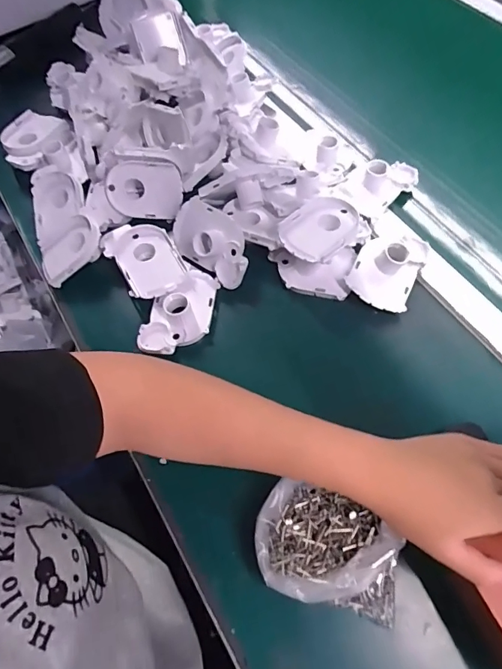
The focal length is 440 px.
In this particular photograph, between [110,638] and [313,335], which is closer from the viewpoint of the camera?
[110,638]

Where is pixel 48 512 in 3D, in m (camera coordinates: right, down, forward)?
(-0.132, 0.116, 0.288)

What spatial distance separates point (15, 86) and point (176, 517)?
0.707 meters

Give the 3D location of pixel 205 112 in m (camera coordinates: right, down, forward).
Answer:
(-0.055, -0.269, 0.533)

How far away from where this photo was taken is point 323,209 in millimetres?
474

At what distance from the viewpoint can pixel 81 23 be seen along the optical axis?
0.663 meters

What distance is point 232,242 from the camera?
1.555 feet

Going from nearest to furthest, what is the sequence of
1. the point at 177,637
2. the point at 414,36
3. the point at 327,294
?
the point at 177,637, the point at 327,294, the point at 414,36

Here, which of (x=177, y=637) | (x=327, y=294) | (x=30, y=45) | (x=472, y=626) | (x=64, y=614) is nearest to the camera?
(x=64, y=614)

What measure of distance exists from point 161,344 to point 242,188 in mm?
194

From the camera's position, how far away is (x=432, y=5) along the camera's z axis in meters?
0.928

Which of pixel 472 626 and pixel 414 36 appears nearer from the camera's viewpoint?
pixel 472 626

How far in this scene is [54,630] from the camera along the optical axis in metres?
0.249

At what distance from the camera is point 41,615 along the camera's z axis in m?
0.246

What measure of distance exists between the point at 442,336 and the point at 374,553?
8.84 inches

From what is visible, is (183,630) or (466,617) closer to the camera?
(466,617)

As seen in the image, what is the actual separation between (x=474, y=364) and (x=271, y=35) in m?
1.154

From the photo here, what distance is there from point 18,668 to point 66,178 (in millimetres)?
472

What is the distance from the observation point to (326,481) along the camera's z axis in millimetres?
310

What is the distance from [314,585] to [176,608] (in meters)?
0.172

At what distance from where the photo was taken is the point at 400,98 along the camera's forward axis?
1099 millimetres

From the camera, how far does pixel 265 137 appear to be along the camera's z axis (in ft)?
1.766

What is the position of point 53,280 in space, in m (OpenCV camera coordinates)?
(-0.217, -0.059, 0.483)
